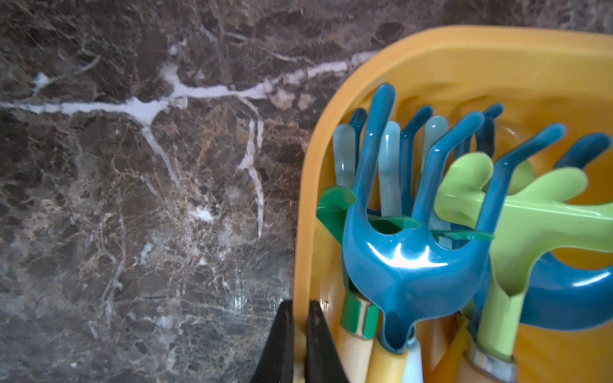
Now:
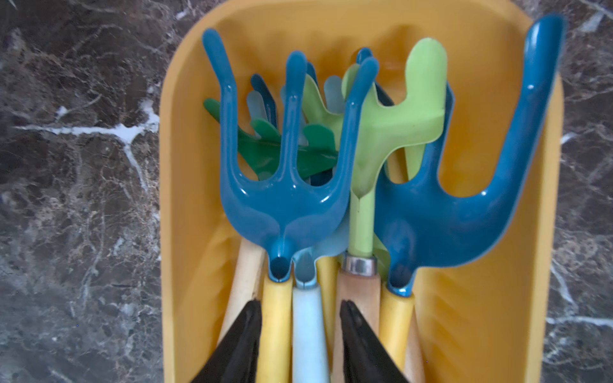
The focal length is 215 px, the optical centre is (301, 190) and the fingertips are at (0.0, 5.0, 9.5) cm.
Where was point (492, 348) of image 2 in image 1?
out of view
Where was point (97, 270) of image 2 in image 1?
[121, 283]
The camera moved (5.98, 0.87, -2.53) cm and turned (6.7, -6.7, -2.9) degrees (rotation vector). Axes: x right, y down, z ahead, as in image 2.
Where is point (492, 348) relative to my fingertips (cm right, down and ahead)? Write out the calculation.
Same point in image 1: out of view, so can't triangulate
Estimated depth ≈ 9.8 cm
Right of the camera ≈ 8.8 cm
Down from the camera ≈ 6.7 cm
From the fingertips = (right, down, depth) - fingertips = (8.8, 6.7, 9.8) - (0.0, 5.0, 9.5) = (8.8, 1.7, 0.3) cm
Between the fingers? no
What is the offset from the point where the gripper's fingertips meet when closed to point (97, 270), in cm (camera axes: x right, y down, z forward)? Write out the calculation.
Same point in image 1: (121, 283)
Lens distortion: small
Without the rotation = (121, 283) rotated by (-6.7, 6.7, 2.9) degrees = (147, 296)
Parallax in x = 147 - 97 = 50 px
Pixels from centre = 147 - 301 = -154 px
Depth = (focal length · move right - pixels from centre · move ahead) / parallax = (215 · 5.98 - (-154) · (-2.53)) / 50 = (1285.7 - 389.62) / 50 = 896.08 / 50 = 17.9 cm
Right of the camera ≈ -17.0 cm
Down from the camera ≈ 6.3 cm
From the fingertips = (right, down, depth) - fingertips = (-17.0, 6.3, 17.9) - (0.0, 5.0, 9.5) = (-17.0, 1.3, 8.4) cm
Between the fingers? no
